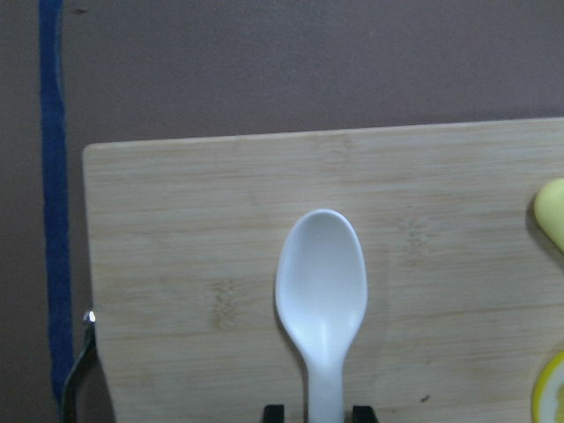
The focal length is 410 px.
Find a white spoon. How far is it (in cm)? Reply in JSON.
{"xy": [321, 291], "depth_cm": 14.8}
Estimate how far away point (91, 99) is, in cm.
16.2
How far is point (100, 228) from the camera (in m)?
0.15
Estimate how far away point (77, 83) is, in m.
0.16
